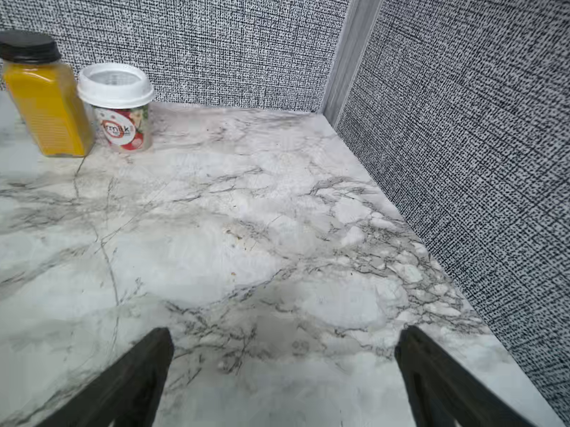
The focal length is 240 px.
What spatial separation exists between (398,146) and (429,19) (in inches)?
6.34

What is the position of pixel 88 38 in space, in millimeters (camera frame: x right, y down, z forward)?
(-275, -229, 333)

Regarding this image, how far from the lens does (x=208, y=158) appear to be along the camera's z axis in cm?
32.8

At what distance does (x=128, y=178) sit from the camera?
0.274 m

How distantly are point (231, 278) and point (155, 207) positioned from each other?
113 millimetres

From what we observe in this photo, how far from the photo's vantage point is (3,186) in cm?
23.5

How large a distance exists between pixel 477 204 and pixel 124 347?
1.218 feet

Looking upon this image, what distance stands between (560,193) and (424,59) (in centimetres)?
22.5

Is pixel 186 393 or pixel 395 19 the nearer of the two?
pixel 186 393

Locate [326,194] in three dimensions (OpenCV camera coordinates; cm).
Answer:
(5.8, -2.5, 33.2)

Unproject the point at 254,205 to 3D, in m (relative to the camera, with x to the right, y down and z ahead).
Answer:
(-0.036, -0.009, 0.287)

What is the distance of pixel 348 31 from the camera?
41.0 cm

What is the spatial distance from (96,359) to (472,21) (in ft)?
1.577

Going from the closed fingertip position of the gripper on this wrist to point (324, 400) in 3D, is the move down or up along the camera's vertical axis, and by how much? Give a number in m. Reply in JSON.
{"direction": "down", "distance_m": 0.075}

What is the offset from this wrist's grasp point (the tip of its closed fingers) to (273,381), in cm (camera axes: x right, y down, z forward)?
(-1.0, 6.3, 7.7)

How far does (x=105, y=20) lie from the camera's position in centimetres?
32.6

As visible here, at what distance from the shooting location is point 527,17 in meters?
0.238

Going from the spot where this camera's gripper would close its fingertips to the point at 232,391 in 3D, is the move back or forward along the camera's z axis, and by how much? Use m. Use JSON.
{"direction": "forward", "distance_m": 0.069}

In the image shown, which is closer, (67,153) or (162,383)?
(162,383)

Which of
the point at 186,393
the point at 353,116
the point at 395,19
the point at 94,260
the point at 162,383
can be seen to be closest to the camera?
the point at 162,383

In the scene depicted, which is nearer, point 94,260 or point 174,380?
point 174,380

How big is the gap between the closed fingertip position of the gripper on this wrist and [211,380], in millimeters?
105

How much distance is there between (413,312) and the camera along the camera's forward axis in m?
0.233

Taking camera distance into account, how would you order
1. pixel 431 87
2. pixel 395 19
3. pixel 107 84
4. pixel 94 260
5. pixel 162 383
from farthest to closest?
pixel 395 19 → pixel 431 87 → pixel 107 84 → pixel 94 260 → pixel 162 383

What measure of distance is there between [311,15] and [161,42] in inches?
9.50

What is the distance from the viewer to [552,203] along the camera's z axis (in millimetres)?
226

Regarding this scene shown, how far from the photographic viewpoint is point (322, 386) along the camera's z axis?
0.177 m
